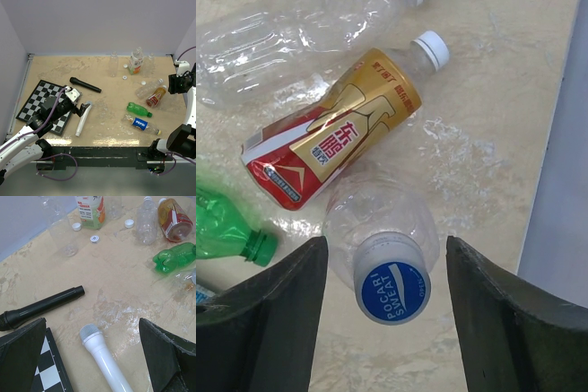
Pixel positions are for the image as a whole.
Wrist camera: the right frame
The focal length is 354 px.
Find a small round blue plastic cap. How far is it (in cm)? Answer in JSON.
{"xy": [392, 290], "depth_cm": 13.1}
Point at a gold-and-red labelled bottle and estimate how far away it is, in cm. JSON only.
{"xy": [333, 133], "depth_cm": 25.8}
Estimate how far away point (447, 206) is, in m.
0.352
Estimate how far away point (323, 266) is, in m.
0.140
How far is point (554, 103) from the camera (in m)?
0.344
